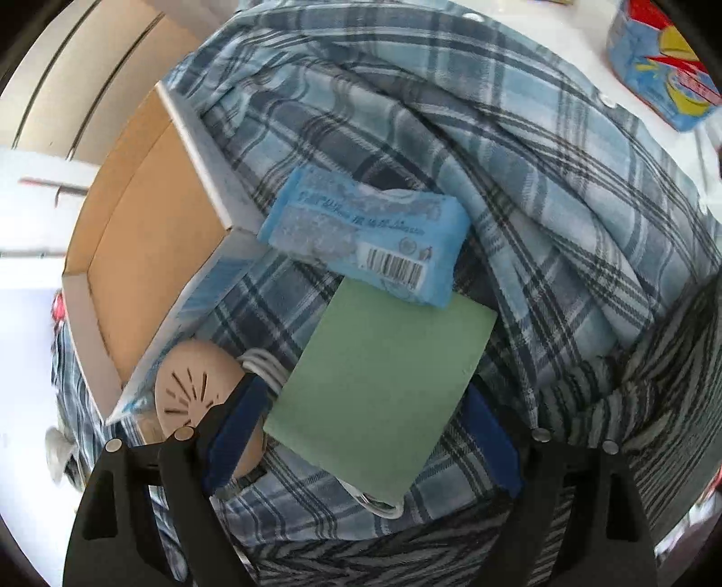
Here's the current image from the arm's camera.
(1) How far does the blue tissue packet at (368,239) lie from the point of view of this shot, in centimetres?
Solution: 9.8 centimetres
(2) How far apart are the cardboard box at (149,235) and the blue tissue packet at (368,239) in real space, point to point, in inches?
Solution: 7.7 inches
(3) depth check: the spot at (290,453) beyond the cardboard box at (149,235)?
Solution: no
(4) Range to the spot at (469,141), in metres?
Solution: 0.092 metres
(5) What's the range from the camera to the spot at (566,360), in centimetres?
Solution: 10.0 centimetres
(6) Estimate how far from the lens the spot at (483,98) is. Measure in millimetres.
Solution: 85 millimetres
